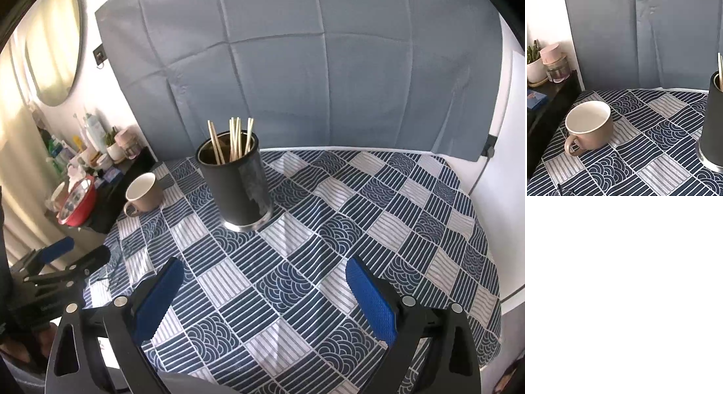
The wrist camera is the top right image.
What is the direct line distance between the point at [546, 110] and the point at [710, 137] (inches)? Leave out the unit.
14.7

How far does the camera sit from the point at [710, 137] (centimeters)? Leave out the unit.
31.7

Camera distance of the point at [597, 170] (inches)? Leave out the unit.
14.9

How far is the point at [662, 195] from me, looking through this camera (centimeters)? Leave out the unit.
30.9

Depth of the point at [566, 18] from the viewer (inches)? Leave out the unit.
20.2

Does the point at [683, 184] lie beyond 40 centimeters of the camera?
no

